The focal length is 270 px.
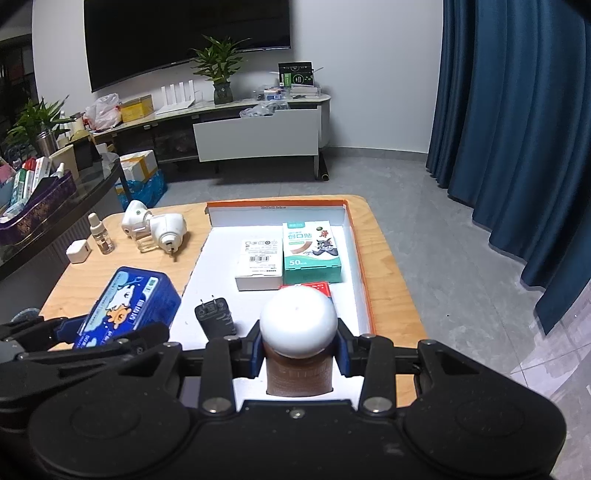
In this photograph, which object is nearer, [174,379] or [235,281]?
[174,379]

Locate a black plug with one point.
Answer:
[216, 317]

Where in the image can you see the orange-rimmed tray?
(349, 263)

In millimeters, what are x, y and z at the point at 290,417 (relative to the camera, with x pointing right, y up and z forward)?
(-2, -34, 53)

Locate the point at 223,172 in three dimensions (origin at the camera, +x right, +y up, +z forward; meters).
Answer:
(-0.455, 0.528, 1.566)

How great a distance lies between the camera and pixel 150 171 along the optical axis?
128.0 cm

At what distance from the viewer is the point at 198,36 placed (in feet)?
3.65

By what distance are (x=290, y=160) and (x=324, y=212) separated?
134.8 centimetres

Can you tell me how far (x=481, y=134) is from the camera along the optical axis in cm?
100.7

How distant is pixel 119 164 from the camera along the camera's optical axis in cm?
66.4

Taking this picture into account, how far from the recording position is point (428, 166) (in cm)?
154.3

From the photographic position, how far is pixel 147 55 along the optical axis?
115.4cm

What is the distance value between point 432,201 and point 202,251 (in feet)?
4.11

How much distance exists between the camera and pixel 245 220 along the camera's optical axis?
1.465 feet

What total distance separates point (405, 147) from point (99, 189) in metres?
1.73

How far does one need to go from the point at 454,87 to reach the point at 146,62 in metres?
1.80

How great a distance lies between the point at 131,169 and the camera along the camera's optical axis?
1114mm

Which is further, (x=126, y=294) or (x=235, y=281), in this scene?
(x=235, y=281)

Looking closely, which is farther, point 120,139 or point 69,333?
point 120,139
